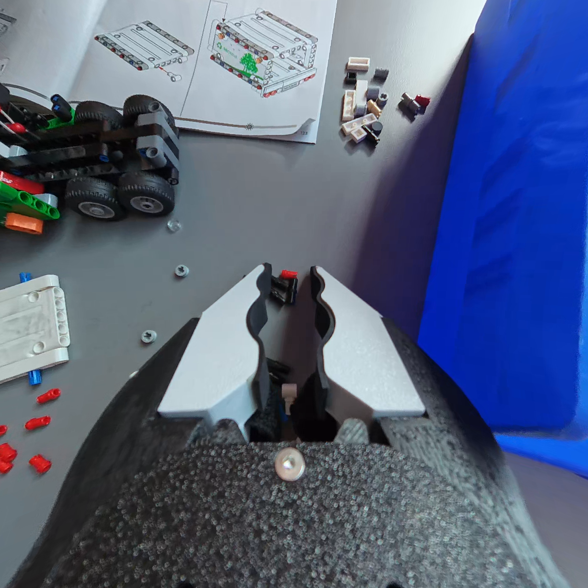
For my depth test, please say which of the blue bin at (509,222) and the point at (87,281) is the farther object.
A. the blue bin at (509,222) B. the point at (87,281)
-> B
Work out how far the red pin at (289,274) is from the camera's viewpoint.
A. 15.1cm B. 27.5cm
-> A
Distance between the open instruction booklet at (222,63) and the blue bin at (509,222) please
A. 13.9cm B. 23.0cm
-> B
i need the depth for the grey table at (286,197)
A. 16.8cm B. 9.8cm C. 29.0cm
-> A
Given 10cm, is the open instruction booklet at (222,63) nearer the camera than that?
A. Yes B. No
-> B
